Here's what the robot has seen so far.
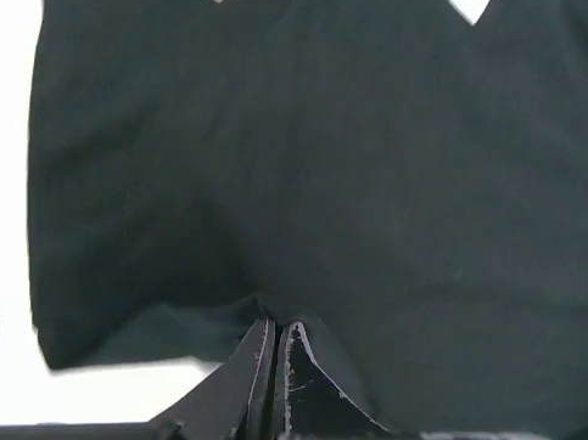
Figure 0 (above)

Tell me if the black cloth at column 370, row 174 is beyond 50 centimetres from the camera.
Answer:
Nope.
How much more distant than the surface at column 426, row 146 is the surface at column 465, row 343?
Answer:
The depth offset of the surface at column 465, row 343 relative to the surface at column 426, row 146 is 4.9 centimetres.
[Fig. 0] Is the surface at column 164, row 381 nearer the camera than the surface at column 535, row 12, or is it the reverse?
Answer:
Of the surface at column 164, row 381 and the surface at column 535, row 12, the shallower in depth is the surface at column 164, row 381.
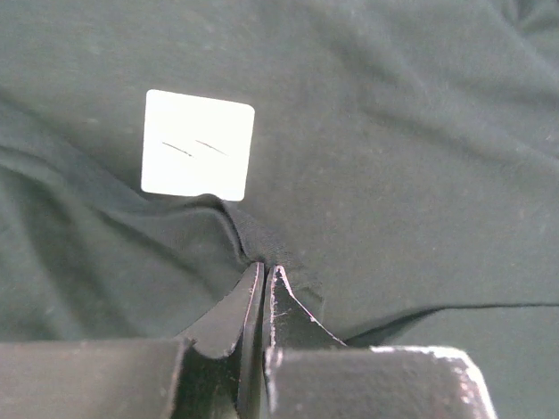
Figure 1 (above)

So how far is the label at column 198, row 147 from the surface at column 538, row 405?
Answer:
The 3D distance between the label at column 198, row 147 and the surface at column 538, row 405 comes to 32.0 centimetres.
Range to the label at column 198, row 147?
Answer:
Looking through the camera, the label at column 198, row 147 is about 17.6 centimetres away.
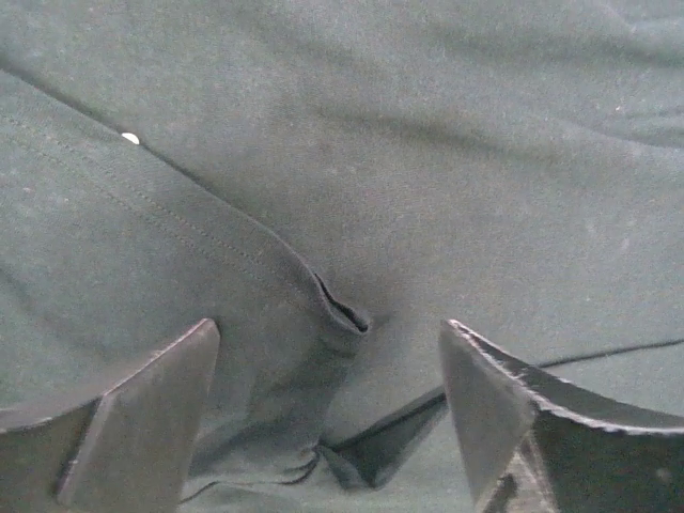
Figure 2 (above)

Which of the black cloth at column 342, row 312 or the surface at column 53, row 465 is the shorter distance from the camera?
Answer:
In the depth comparison of the black cloth at column 342, row 312 and the surface at column 53, row 465, the closer one is the surface at column 53, row 465.
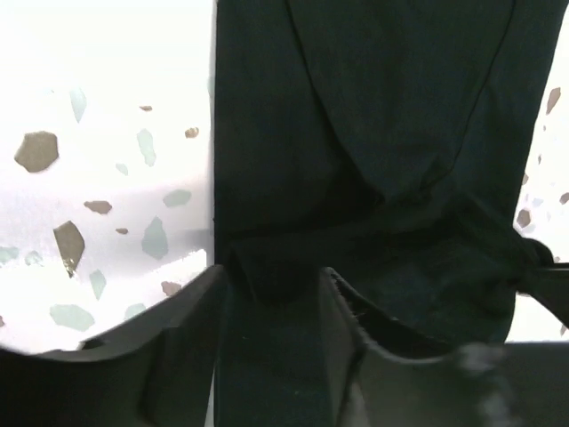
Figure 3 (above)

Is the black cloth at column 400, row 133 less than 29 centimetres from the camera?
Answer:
Yep.
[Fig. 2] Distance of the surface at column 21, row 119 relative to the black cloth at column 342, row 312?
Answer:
distance from the black cloth at column 342, row 312 to the surface at column 21, row 119 is roughly 12.7 centimetres
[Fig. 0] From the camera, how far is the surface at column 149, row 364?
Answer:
The depth of the surface at column 149, row 364 is 27.3 centimetres.
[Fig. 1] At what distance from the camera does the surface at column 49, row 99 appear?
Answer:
Measured from the camera, the surface at column 49, row 99 is 15.9 centimetres away.
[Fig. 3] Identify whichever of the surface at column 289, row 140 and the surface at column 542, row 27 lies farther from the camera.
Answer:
Of the surface at column 289, row 140 and the surface at column 542, row 27, the camera is farther from the surface at column 542, row 27.
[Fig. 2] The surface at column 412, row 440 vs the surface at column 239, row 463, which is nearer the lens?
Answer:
The nearer to the camera, of the surface at column 412, row 440 and the surface at column 239, row 463, is the surface at column 239, row 463.
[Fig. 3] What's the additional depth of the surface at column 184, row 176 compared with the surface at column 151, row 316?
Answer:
How much farther the surface at column 184, row 176 is than the surface at column 151, row 316 from the camera: 8.6 centimetres.
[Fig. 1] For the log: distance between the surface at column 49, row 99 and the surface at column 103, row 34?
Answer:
The segment joining the surface at column 49, row 99 and the surface at column 103, row 34 has a length of 3.9 centimetres.
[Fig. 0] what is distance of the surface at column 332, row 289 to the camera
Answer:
The distance from the camera to the surface at column 332, row 289 is 31.1 centimetres.
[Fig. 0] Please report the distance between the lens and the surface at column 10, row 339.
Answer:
Looking through the camera, the surface at column 10, row 339 is about 24.2 centimetres away.
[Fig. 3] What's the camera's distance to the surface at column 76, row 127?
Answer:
The range from the camera to the surface at column 76, row 127 is 15.3 centimetres.
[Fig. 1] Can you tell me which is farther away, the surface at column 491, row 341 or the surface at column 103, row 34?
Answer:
Measured from the camera, the farther of the surface at column 491, row 341 and the surface at column 103, row 34 is the surface at column 491, row 341.
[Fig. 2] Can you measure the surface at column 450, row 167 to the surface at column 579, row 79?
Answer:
From the surface at column 450, row 167 to the surface at column 579, row 79 it is 6.9 centimetres.
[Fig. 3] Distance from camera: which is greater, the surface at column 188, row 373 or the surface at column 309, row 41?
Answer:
Seen from the camera, of the surface at column 188, row 373 and the surface at column 309, row 41 the further one is the surface at column 309, row 41.
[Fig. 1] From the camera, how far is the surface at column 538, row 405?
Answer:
From where the picture was taken, the surface at column 538, row 405 is about 26.5 centimetres away.
